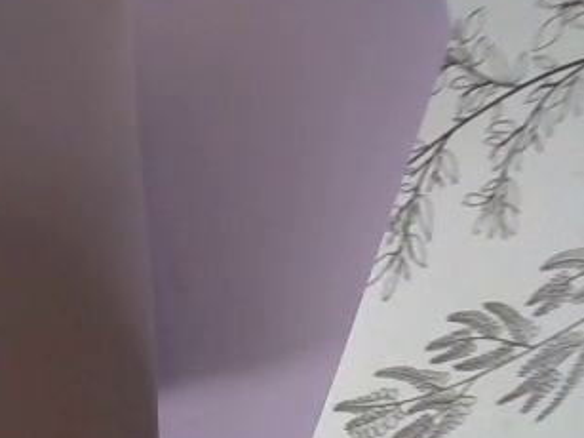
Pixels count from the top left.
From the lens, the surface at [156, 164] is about 11.1 centimetres away.
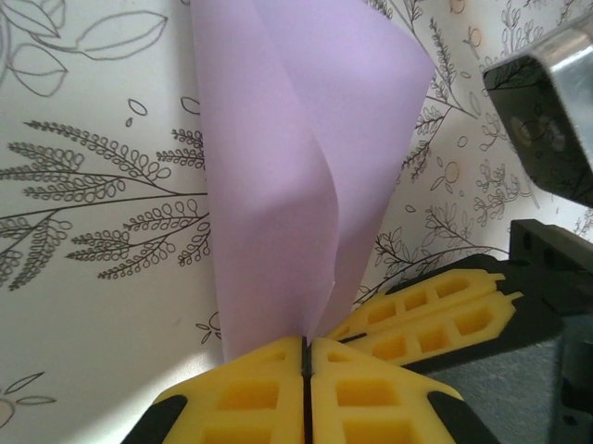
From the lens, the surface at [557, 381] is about 7.9 centimetres away.
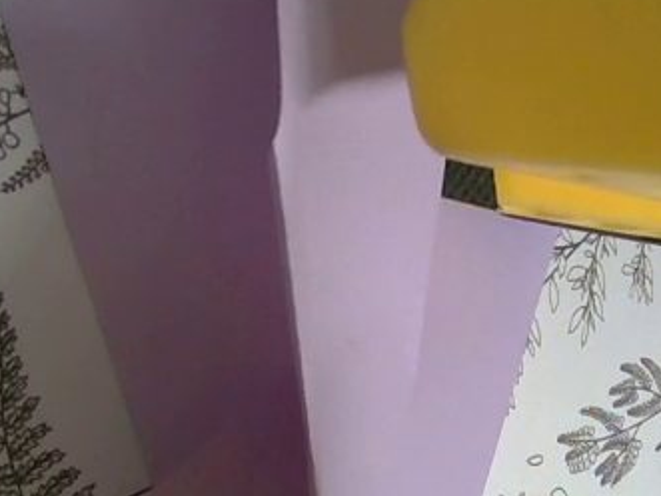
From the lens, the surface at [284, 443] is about 11.7 centimetres away.
